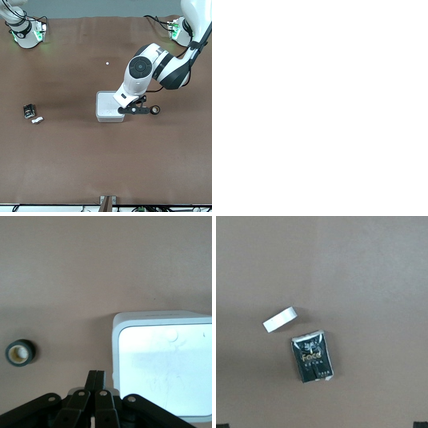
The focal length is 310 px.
- lens-to-point [415, 414] distance: 524 mm.
- point [376, 224] camera distance: 493 mm.
- point [287, 403] depth: 537 mm.
- point [383, 309] ↔ point [415, 414] distance: 191 mm.
- point [343, 370] depth value: 524 mm.
- direct distance point [343, 370]–point [376, 224]: 246 mm.
- distance camera to point [383, 309]: 508 mm.
- camera range to point [382, 344]: 514 mm.
